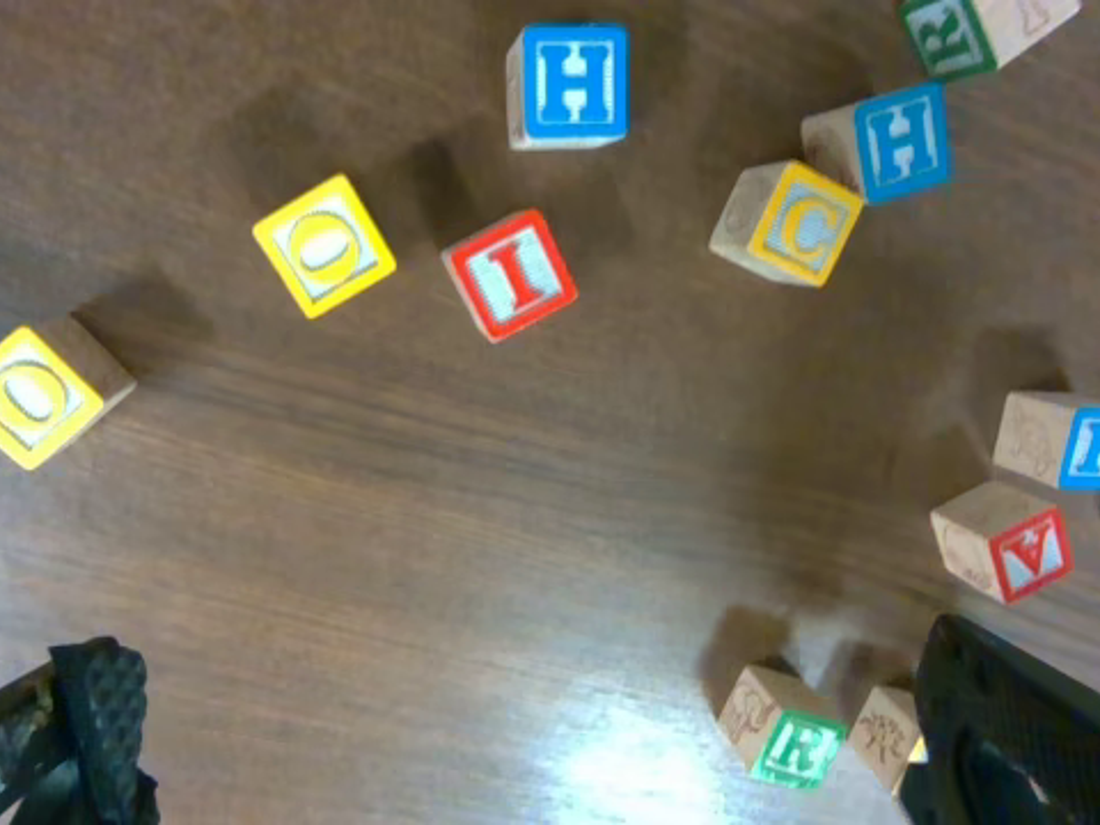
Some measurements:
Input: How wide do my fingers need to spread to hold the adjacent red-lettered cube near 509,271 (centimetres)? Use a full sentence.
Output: Side to side, the width of the adjacent red-lettered cube near 509,271 is about 3.1 cm.
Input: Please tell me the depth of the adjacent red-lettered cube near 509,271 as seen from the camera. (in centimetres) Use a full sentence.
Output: The adjacent red-lettered cube near 509,271 is at a depth of 22.0 cm.
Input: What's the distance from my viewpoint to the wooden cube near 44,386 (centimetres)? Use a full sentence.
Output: From the viewpoint of this photo, the wooden cube near 44,386 is 20.8 cm away.
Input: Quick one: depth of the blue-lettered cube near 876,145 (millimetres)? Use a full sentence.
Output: In camera coordinates, the blue-lettered cube near 876,145 has a depth of 229 mm.
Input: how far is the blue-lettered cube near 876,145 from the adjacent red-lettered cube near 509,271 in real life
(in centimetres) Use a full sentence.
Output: The estimated distance from the blue-lettered cube near 876,145 to the adjacent red-lettered cube near 509,271 is 12.1 cm.
